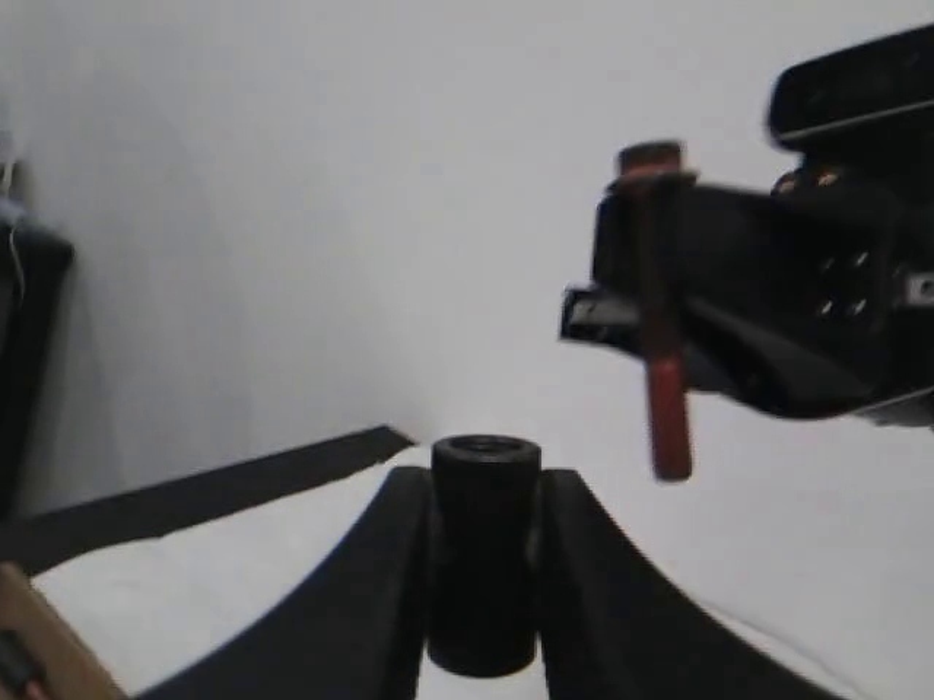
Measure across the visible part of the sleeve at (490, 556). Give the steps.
Real size ≈ 1.4 cm
Edges: (434, 555), (534, 557)
Apparent size = √((534 - 434)² + (557 - 555)²) = 100 px
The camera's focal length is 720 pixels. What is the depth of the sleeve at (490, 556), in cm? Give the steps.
Distance = focal length × real size / apparent size = 720 × 1.4 / 100 = 10.1 cm
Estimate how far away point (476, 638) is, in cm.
10.1
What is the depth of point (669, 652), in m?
0.068
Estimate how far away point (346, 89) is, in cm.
52.6
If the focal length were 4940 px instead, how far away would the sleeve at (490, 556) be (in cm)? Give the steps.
Distance = focal length × real size / apparent size = 4940 × 1.4 / 100 = 69.2 cm
